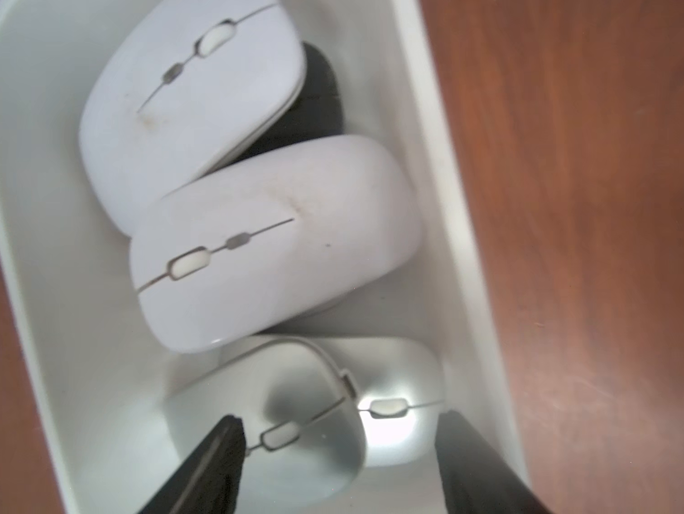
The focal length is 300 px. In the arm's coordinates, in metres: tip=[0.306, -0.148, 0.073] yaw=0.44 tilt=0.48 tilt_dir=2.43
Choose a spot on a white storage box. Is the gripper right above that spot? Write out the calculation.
White storage box: at (103, 374)
Where the gripper would land: (352, 397)
Error right in the picture ≈ -0.113 m
Error up in the picture ≈ -0.002 m
Picture right, in the arm's axes = (cos(yaw), sin(yaw)) = (cos(0.44), sin(0.44)) = (0.905, 0.426)
Picture up, in the arm's axes = (-sin(yaw), cos(yaw)) = (-0.426, 0.905)
Move = error right · picture right + error up · picture up = -0.113 · (0.905, 0.426) + (-0.002) · (-0.426, 0.905) = (-0.101, -0.050) m
Goal = tip + move = (0.306, -0.148) + (-0.101, -0.050) = (0.205, -0.198) m
Length of the move = √((-0.101)² + (-0.050)²) = 0.113 m
Lined up (within 0.02 m)? 0.113 ≥ 0.02, so no
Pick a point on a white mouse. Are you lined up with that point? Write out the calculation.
White mouse: at (203, 76)
Where the gripper would land: (352, 397)
Error right in the picture ≈ -0.050 m
Error up in the picture ≈ 0.107 m
Picture right, in the arm's axes = (cos(yaw), sin(yaw)) = (cos(0.44), sin(0.44)) = (0.905, 0.426)
Picture up, in the arm's axes = (-sin(yaw), cos(yaw)) = (-0.426, 0.905)
Move = error right · picture right + error up · picture up = -0.050 · (0.905, 0.426) + 0.107 · (-0.426, 0.905) = (-0.091, 0.076) m
Goal = tip + move = (0.306, -0.148) + (-0.091, 0.076) = (0.215, -0.072) m
Length of the move = √((-0.091)² + 0.076²) = 0.119 m
Lined up (within 0.02 m)? 0.119 ≥ 0.02, so no
